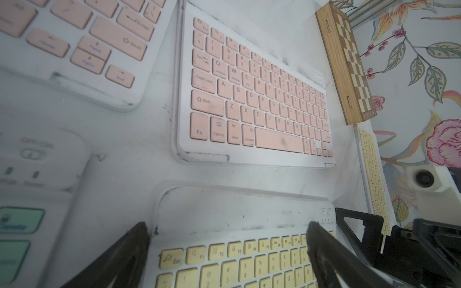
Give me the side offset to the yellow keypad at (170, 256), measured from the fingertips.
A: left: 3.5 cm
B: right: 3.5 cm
A
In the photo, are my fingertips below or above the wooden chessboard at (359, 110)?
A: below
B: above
A
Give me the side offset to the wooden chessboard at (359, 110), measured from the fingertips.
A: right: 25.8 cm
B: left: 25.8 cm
A
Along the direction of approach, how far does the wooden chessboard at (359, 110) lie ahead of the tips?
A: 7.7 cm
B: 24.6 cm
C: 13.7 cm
B
